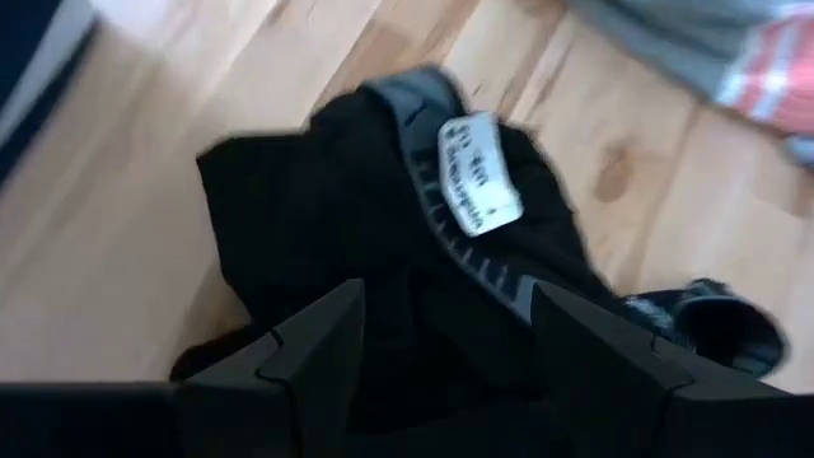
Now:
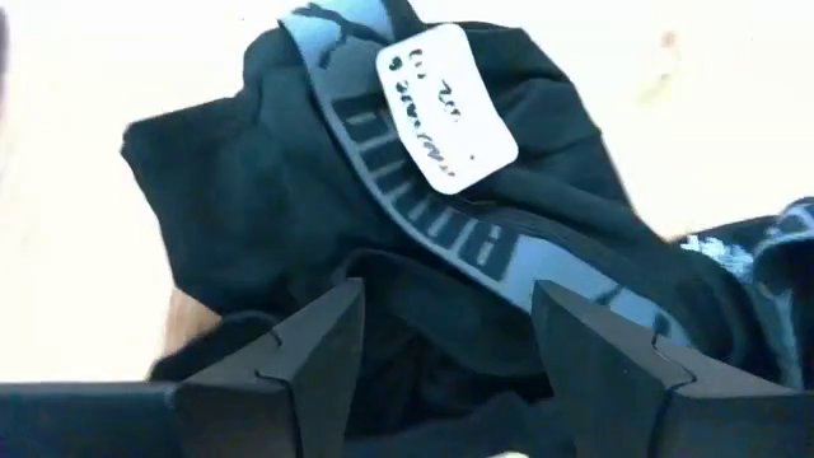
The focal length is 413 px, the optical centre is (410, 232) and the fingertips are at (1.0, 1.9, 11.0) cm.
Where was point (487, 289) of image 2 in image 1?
[504, 306]
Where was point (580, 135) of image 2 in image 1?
[560, 212]
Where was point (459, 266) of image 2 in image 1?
[485, 286]
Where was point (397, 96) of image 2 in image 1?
[446, 156]
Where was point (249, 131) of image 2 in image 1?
[319, 162]
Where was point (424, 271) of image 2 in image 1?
[452, 293]
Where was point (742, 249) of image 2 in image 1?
[663, 310]
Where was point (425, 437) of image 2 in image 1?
[430, 435]
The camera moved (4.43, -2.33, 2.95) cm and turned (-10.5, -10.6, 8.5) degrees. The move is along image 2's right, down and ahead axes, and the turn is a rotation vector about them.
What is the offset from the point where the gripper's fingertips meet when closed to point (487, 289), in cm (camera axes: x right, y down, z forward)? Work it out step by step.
Match in image 1: (504, 306)
Lens distortion: small
With the camera's turn undone = (504, 306) rotated by (10.5, 10.6, -8.5) degrees = (592, 211)
Parallax in x = 592 - 487 = 105 px
Pixels from centre = 592 - 410 = 182 px
Depth = (focal length × move right - pixels from centre × move ahead) / parallax = (413 × 4.43 - 182 × 2.95) / 105 = (1829.59 - 536.9) / 105 = 1292.69 / 105 = 12.3 cm
Right of the camera = (x - centre x) × depth / focal length = (487 - 410) × 12.3 / 413 = 2.3 cm
Down from the camera = (y - centre y) × depth / focal length = (289 - 232) × 12.3 / 413 = 1.7 cm
Offset = (right, down, depth) - fingertips = (2.3, 1.7, 12.3) - (1.0, 1.9, 11.0) = (1.3, -0.2, 1.3) cm
Between the fingers? maybe
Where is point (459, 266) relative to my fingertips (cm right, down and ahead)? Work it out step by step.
Match in image 1: (485, 286)
Lens distortion: small
With the camera's turn undone = (485, 286) rotated by (10.5, 10.6, -8.5) degrees = (569, 193)
Parallax in x = 569 - 459 = 110 px
Pixels from centre = 569 - 410 = 159 px
Depth = (focal length × move right - pixels from centre × move ahead) / parallax = (413 × 4.43 - 159 × 2.95) / 110 = (1829.59 - 469.05) / 110 = 1360.54 / 110 = 12.4 cm
Right of the camera = (x - centre x) × depth / focal length = (459 - 410) × 12.4 / 413 = 1.5 cm
Down from the camera = (y - centre y) × depth / focal length = (266 - 232) × 12.4 / 413 = 1.0 cm
Offset = (right, down, depth) - fingertips = (1.5, 1.0, 12.4) - (1.0, 1.9, 11.0) = (0.5, -0.9, 1.4) cm
Between the fingers? no
